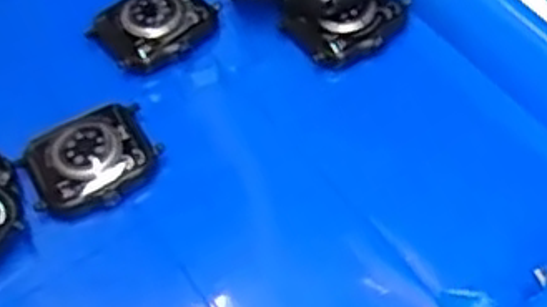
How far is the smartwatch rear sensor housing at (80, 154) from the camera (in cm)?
36.2
